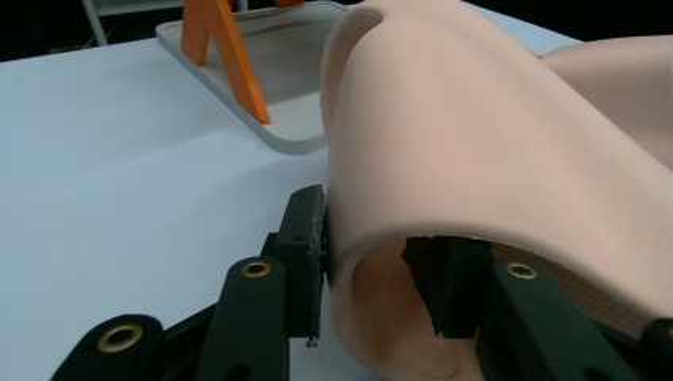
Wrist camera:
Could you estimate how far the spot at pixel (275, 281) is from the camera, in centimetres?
6.5 centimetres

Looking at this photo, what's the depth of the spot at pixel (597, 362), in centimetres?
4.7 centimetres

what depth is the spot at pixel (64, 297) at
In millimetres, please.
150 millimetres

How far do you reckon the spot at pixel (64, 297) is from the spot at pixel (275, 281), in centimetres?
14.0 centimetres

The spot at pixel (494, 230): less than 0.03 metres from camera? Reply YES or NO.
NO

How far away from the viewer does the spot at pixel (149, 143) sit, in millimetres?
233 millimetres

